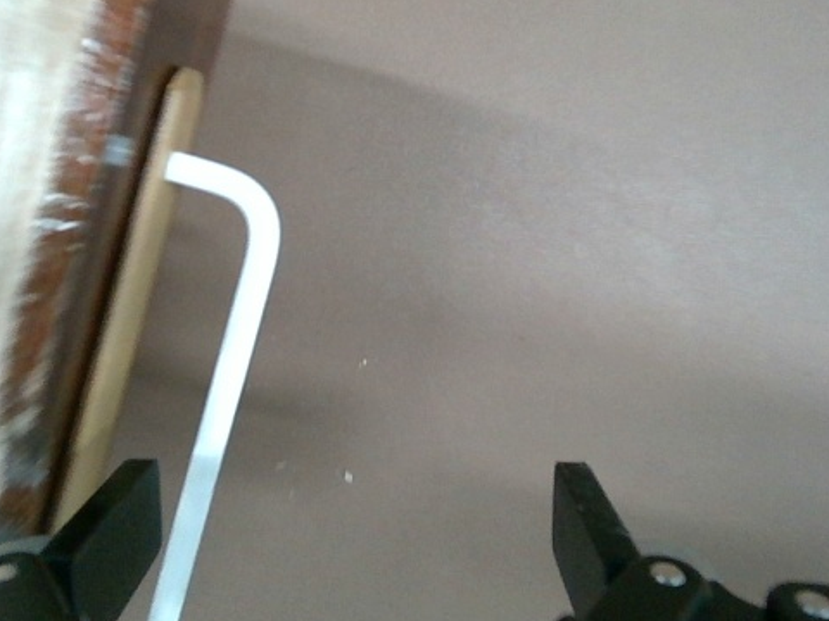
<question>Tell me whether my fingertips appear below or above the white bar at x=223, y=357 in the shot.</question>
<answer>Below.</answer>
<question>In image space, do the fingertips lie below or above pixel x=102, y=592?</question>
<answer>Above.</answer>
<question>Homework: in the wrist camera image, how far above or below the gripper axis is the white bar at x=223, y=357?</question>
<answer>Up by 3.9 centimetres.</answer>
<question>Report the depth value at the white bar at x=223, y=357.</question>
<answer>14.8 centimetres.</answer>
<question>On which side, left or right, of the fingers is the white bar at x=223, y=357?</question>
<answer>Left.</answer>
